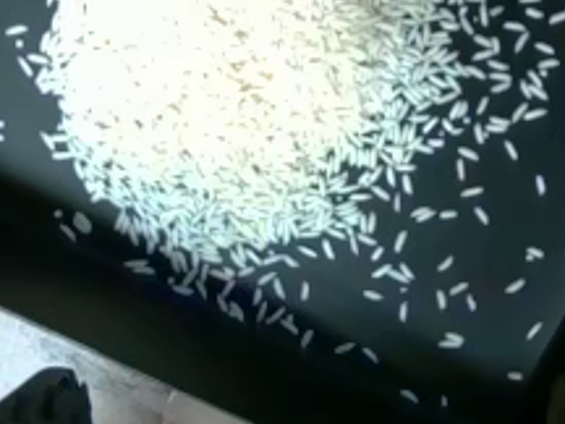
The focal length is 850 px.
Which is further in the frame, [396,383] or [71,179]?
[396,383]

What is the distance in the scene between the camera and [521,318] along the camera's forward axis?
27.4 centimetres

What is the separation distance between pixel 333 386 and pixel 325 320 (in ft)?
0.067

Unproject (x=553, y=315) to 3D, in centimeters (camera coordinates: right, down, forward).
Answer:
(8.7, 3.3, 27.4)

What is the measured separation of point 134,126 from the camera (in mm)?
255

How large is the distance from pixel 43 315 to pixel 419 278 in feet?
0.371

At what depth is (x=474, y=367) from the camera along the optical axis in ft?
0.915

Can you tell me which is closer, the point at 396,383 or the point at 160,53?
the point at 160,53

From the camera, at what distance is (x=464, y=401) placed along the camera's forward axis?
28.2 centimetres

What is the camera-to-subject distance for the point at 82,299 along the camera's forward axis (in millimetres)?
250

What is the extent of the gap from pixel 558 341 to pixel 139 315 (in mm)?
132

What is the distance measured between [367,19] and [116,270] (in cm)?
10.8

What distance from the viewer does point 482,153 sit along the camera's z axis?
0.850ft

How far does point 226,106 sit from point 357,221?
5.4 centimetres

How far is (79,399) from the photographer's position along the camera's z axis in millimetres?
98

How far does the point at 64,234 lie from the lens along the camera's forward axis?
0.264 meters

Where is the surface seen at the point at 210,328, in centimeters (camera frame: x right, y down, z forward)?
(-2.2, 3.5, 26.8)

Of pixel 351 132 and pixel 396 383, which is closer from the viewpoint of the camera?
pixel 351 132

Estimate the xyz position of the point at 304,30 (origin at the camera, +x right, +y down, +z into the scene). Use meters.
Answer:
(0.007, -0.054, 0.247)

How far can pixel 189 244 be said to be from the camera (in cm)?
26.5
